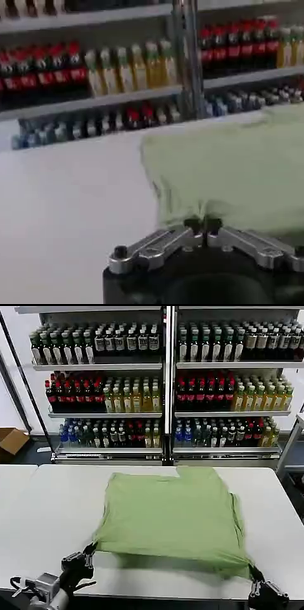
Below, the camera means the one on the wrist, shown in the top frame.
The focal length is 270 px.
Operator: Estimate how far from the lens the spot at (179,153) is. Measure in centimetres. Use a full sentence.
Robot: The estimated depth of the spot at (179,153) from the camera is 52.6 centimetres.
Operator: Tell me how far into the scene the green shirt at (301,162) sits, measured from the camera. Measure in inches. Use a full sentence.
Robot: The green shirt at (301,162) appears at a camera distance of 16.9 inches.
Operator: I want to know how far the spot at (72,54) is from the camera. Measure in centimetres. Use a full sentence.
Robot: The camera is separated from the spot at (72,54) by 128.5 centimetres.
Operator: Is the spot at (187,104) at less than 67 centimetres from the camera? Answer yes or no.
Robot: no
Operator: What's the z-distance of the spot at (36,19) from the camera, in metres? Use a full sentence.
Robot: Along the camera's viewing axis, the spot at (36,19) is 1.203 metres out.
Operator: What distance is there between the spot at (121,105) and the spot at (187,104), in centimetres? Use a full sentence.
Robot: The estimated distance from the spot at (187,104) to the spot at (121,105) is 39.9 centimetres.
